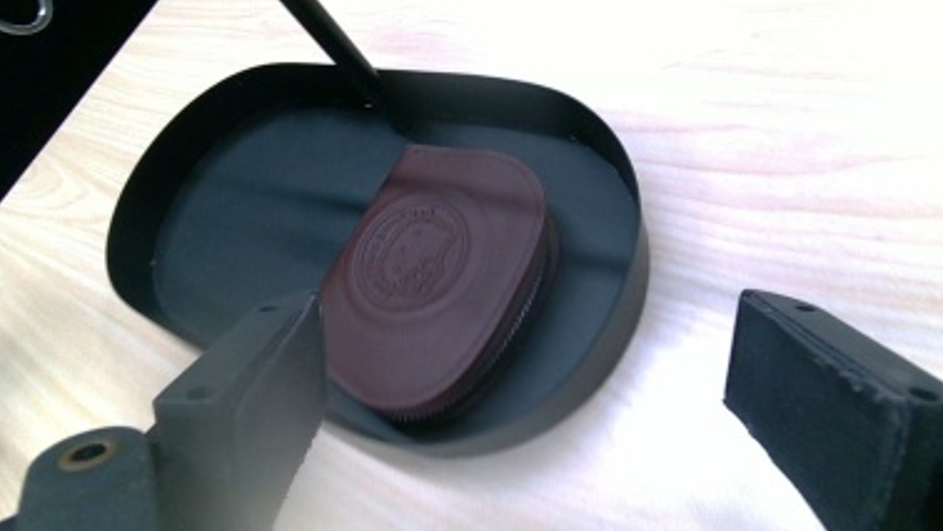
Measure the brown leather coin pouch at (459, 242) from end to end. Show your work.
True span ≈ 10.5 cm
Endpoints: (362, 399), (513, 158)
Span in the image = √((513 - 362)² + (399 - 158)²) = 284 px
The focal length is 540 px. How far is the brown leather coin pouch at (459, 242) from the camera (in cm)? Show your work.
Distance from the camera = focal length × true span / span in the image = 540 × 10.5 / 284 = 20.0 cm
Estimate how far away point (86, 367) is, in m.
0.300
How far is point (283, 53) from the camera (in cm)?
36.3
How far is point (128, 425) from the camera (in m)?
0.268
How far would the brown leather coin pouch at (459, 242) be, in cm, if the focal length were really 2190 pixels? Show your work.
Distance from the camera = focal length × true span / span in the image = 2190 × 10.5 / 284 = 81.0 cm
